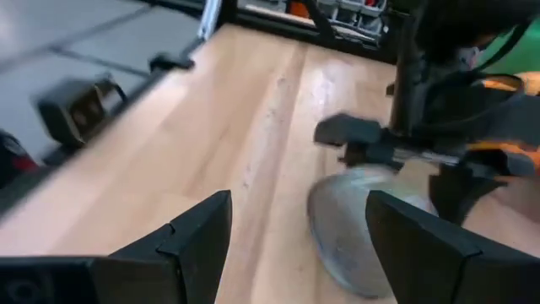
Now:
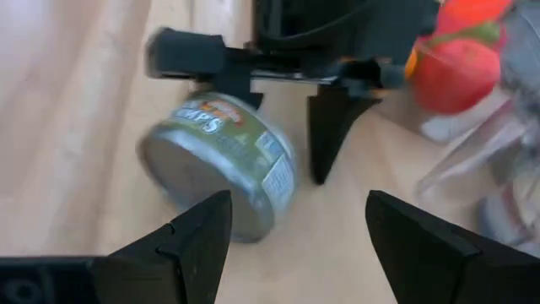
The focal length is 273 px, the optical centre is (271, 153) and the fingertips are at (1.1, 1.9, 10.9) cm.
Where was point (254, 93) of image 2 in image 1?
[395, 162]
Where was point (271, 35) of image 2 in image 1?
[411, 122]
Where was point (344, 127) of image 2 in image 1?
[465, 205]
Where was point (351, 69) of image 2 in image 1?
[476, 155]
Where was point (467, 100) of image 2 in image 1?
out of view
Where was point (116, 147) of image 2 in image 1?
[275, 184]
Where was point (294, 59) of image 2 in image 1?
[429, 141]
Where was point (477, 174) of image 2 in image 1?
out of view
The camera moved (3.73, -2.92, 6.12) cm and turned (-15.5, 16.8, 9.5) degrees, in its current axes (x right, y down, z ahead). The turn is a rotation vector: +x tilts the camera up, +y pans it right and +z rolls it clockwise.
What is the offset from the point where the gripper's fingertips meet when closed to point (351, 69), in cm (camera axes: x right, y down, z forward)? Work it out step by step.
Same point in image 1: (476, 155)
Lens distortion: small, but the shift is too small to rely on once the turn is undone
Depth ≈ 20.2 cm
Right of the camera = (x - centre x) × depth / focal length = (351 - 271) × 20.2 / 273 = 5.9 cm
Down from the camera = (y - centre y) × depth / focal length = (69 - 153) × 20.2 / 273 = -6.2 cm
Offset = (right, down, depth) - fingertips = (5.9, -6.2, 20.2) - (1.1, 1.9, 10.9) = (4.8, -8.1, 9.3) cm
If I closed now, would that point be between the fingertips? no
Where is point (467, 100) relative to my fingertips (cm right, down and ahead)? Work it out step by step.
Same point in image 1: out of view, so can't triangulate
Depth ≈ 25.5 cm
Right of the camera ≈ 18.6 cm
Down from the camera ≈ -4.9 cm
Offset = (right, down, depth) - fingertips = (18.6, -4.9, 25.5) - (1.1, 1.9, 10.9) = (17.5, -6.8, 14.6) cm
If I closed now, would that point be between the fingertips? no
